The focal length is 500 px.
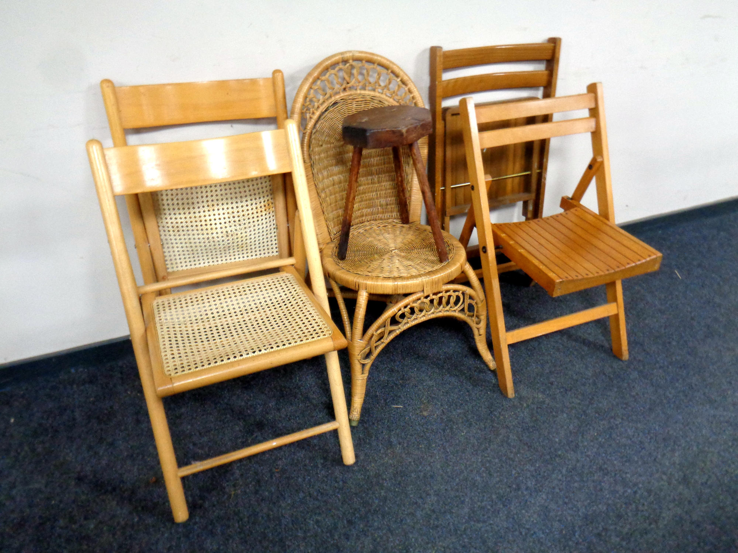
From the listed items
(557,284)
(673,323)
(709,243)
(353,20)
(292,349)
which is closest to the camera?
(292,349)

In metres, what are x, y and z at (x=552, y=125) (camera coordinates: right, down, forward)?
(0.56, -0.46, 1.53)

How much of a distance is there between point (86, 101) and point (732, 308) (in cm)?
238

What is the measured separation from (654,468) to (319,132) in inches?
53.1

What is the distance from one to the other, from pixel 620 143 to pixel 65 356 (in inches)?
95.7

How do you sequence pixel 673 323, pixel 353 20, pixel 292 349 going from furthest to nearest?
1. pixel 673 323
2. pixel 353 20
3. pixel 292 349

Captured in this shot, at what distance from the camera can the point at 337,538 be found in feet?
3.95

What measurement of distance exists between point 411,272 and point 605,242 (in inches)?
24.2

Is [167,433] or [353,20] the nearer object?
[167,433]

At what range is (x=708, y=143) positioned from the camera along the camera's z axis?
252 cm

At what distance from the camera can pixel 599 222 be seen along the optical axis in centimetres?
165

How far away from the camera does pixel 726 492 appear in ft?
4.19

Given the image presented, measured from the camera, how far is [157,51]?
4.73ft

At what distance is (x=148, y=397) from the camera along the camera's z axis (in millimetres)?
1137

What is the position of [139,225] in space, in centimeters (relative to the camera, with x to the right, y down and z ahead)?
(-64, -14, 141)

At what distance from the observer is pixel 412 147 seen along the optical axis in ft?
4.52

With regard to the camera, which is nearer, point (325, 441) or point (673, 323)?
point (325, 441)

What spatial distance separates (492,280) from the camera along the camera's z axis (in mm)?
1539

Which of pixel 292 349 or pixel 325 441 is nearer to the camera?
pixel 292 349

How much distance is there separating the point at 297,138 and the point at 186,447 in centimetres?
93

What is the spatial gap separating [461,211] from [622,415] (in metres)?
0.91

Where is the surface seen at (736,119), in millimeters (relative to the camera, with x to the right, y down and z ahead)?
(1838, -787, 2520)

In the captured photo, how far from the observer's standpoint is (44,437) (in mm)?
1515
